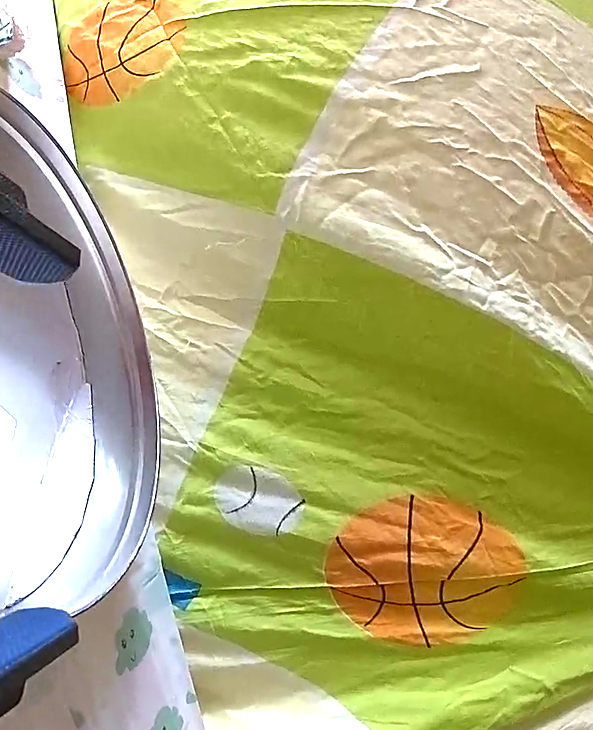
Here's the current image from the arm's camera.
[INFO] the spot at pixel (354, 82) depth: 35.9 centimetres
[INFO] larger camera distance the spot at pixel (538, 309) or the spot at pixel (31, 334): the spot at pixel (538, 309)
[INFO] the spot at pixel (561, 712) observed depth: 31.0 centimetres
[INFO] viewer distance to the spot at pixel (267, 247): 38.4 centimetres
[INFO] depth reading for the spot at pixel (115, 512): 25.9 centimetres
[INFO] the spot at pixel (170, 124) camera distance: 39.0 centimetres
